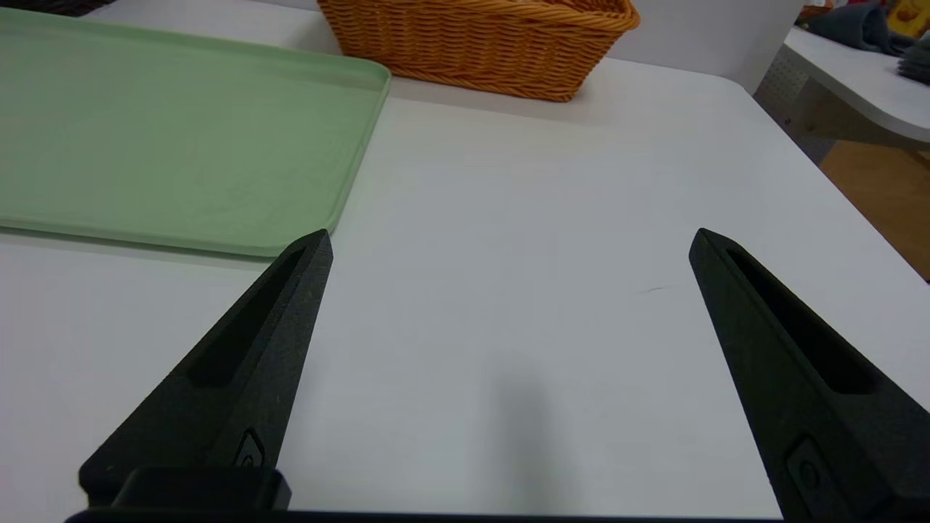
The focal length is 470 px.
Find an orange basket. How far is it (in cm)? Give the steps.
Position in the image: (481, 46)
Edge pixels: (341, 51), (607, 51)
Apparent size = 607 − 341 = 266 px
Physical size ≈ 24.2 cm
Distance from the camera = focal length × physical size / apparent size = 470 × 24.2 / 266 = 42.8 cm
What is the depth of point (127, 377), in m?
0.20
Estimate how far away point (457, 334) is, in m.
0.23
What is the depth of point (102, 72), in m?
0.38
